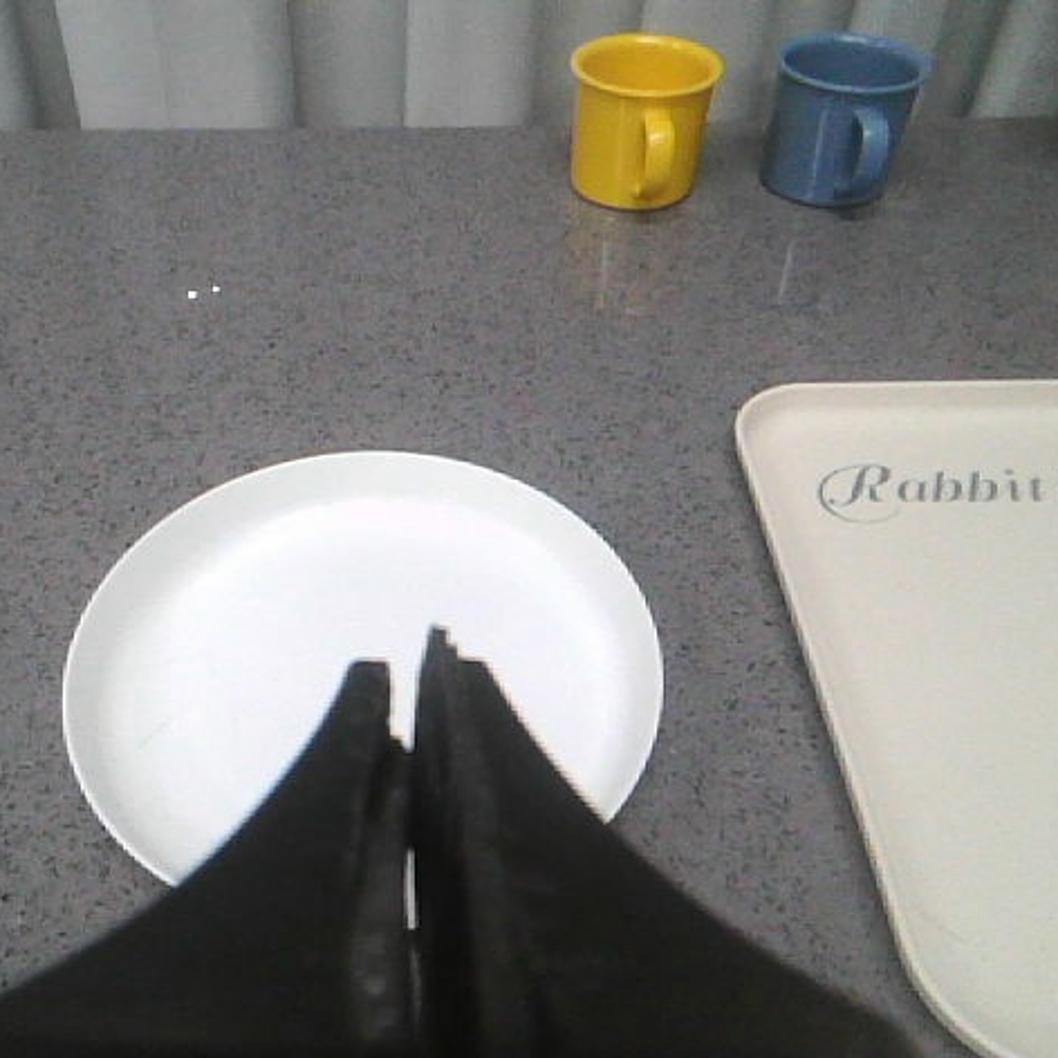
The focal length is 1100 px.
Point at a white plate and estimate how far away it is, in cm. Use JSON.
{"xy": [220, 637], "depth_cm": 37.7}
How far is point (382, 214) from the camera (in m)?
0.60
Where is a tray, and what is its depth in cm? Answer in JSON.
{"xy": [951, 525], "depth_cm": 40.5}
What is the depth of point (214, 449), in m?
0.45
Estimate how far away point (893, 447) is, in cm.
44.0
